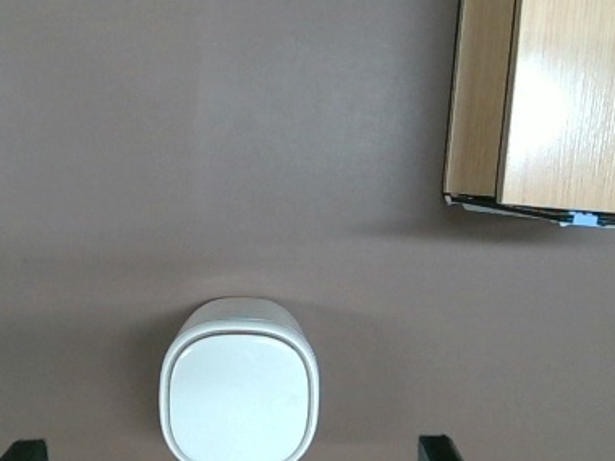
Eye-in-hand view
The distance between the camera and the spot at [324, 376] comes out to 65.9 cm.
From the spot at [324, 376] to the spot at [25, 152] it is 38.2 cm.
The spot at [25, 152] appears at a camera distance of 61.0 cm.
